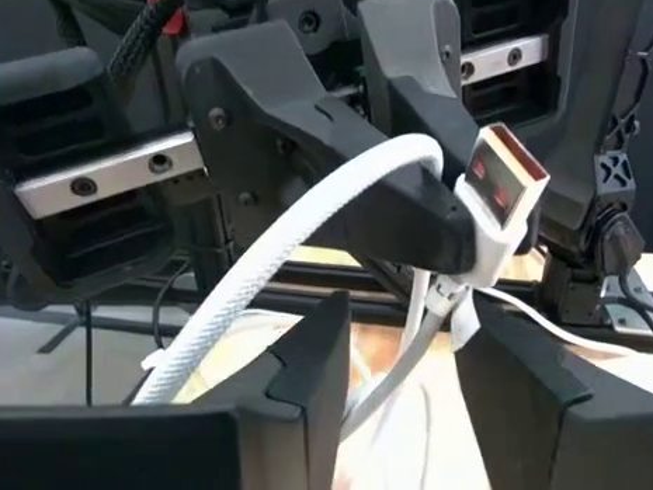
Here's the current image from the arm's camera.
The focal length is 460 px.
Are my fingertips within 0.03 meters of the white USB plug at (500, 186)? No.
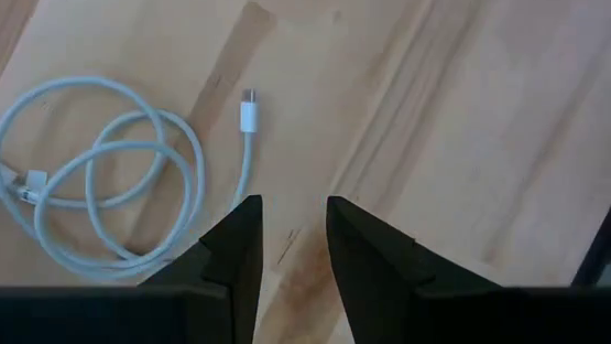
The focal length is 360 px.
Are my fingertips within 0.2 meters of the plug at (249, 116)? Yes.
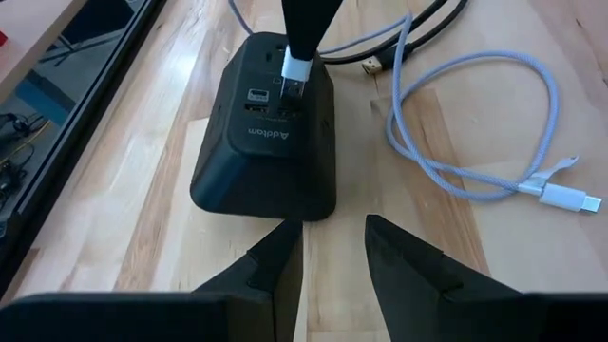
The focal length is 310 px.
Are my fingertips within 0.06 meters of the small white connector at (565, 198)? No.
